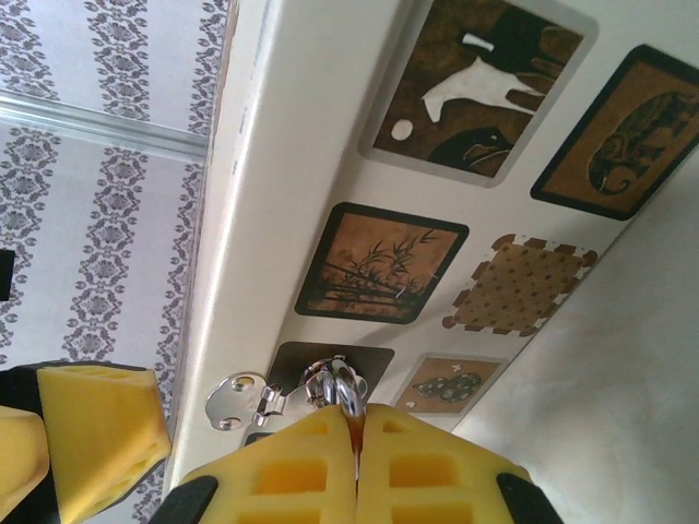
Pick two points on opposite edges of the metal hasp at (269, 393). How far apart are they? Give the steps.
Real size ≈ 3.8 cm
Edges: (208, 398), (367, 386)
Size in pixels = √((367 − 208)² + (398 − 386)²) = 159 px
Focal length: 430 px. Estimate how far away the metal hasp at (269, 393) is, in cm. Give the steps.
Depth = focal length × real size ÷ size in pixels = 430 × 3.8 ÷ 159 = 10.3 cm
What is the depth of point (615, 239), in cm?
9.5
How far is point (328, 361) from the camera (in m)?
0.099
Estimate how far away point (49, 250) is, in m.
0.671
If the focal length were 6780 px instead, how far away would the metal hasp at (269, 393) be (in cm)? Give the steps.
Depth = focal length × real size ÷ size in pixels = 6780 × 3.8 ÷ 159 = 162.0 cm
